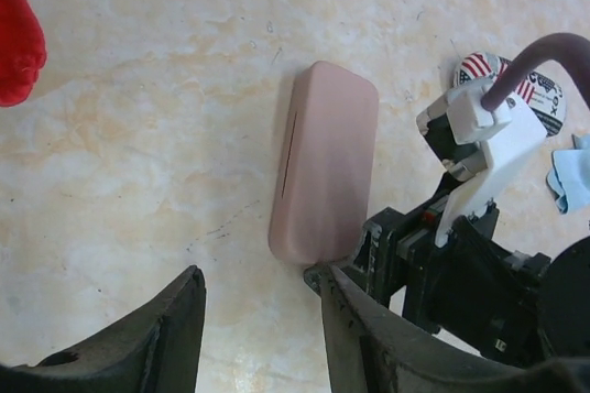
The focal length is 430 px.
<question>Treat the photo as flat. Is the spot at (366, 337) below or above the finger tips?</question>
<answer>The spot at (366, 337) appears below the finger tips in the photo.</answer>
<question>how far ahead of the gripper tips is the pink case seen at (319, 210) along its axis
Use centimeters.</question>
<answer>Around 13.2 cm to go.</answer>
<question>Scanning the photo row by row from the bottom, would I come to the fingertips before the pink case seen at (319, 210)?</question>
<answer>Yes.</answer>
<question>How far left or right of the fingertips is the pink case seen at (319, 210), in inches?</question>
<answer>1.6 in right.</answer>
